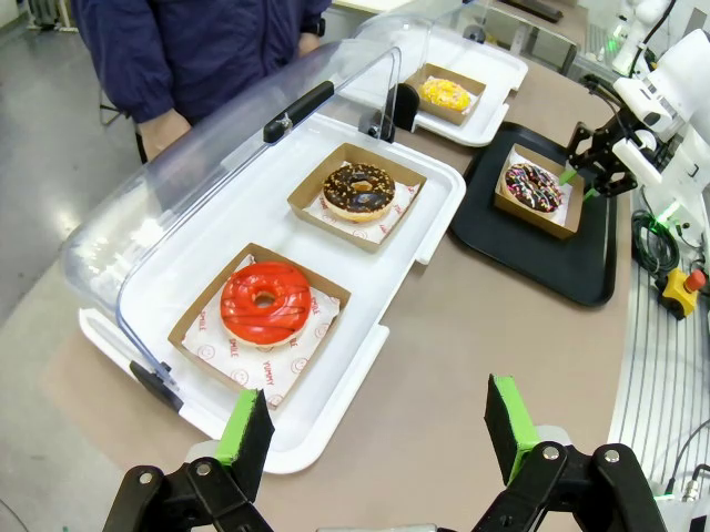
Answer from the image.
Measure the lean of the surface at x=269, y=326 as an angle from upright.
~67 degrees

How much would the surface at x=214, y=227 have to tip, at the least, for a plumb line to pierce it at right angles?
~1 degree

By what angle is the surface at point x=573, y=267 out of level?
~1 degree

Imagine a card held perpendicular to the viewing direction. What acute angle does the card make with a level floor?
~35 degrees

